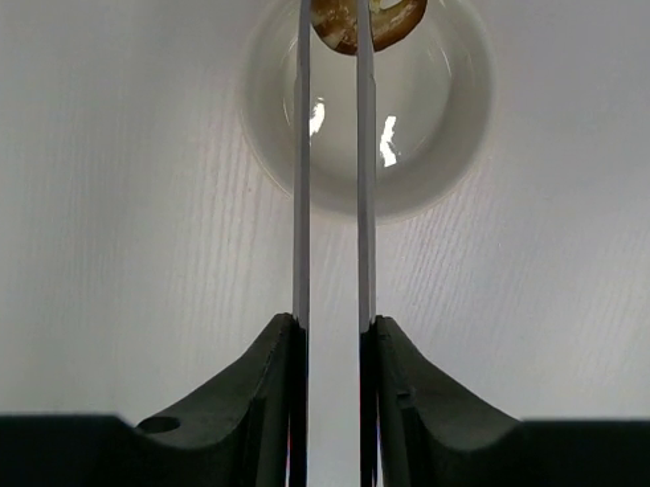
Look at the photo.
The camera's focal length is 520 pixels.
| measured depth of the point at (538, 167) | 10.8 inches |
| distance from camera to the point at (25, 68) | 10.9 inches |
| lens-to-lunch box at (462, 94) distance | 10.5 inches |
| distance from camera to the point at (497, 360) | 12.1 inches |
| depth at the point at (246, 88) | 10.7 inches |
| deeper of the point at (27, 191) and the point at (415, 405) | the point at (27, 191) |
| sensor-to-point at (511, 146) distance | 10.8 inches |
